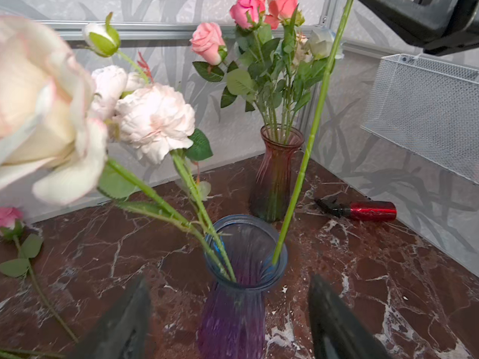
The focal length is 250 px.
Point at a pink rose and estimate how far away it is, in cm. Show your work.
Location: (205, 40)
Endpoints: (200, 56), (220, 30)
Apparent size = √((220 - 200)² + (56 - 30)²) = 33 px
Physical size ≈ 4.9 cm
Distance from the camera = focal length · physical size / apparent size = 250 · 4.9 / 33 = 37.1 cm
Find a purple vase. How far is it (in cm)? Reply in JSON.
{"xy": [231, 333], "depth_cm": 33.4}
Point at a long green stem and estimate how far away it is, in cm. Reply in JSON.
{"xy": [34, 281], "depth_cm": 46.9}
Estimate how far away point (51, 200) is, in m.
0.11
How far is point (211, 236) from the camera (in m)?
0.31
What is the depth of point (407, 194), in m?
0.73
